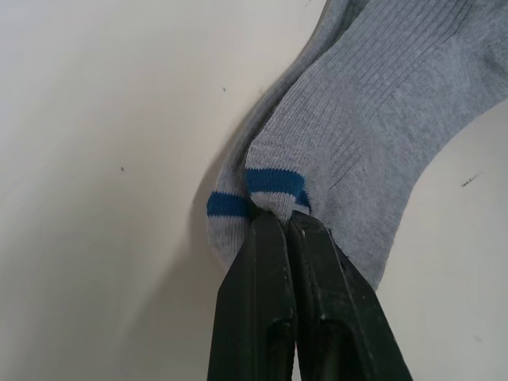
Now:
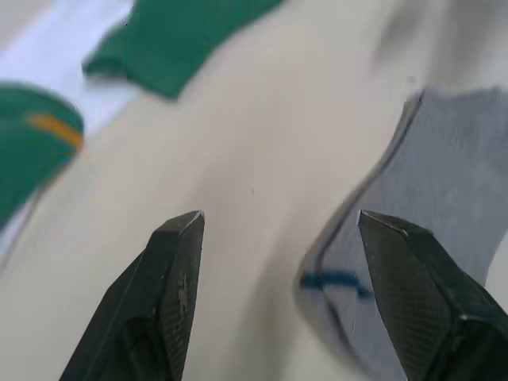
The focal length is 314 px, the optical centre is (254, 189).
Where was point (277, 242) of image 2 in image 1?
[158, 174]
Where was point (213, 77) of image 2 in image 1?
out of view
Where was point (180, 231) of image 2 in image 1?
on the gripper
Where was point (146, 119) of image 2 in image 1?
out of view
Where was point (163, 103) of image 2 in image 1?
out of view
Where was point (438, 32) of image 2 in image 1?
out of view
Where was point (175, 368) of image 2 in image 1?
on the gripper
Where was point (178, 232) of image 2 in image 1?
on the gripper
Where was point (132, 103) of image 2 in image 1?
out of view
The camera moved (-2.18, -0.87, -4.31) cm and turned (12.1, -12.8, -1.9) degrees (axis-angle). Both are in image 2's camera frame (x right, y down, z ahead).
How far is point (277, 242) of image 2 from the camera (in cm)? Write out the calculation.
In image 1: (158, 174)
Lens distortion: small
With the camera's turn undone = (158, 174) rotated by (-12.1, 12.8, 1.9) degrees = (230, 238)
Shift in x = 230 - 277 = -47 px
Pixels from centre = 230 - 254 = -24 px
Depth = (focal length × move right - pixels from centre × move ahead) / shift = (314 × (-2.18) - (-24) × (-4.31)) / (-47) = (-684.52 - 103.44) / (-47) = -787.96 / (-47) = 16.8 cm
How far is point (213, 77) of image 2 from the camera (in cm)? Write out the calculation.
In image 1: out of view, so can't triangulate
Depth ≈ 21.3 cm
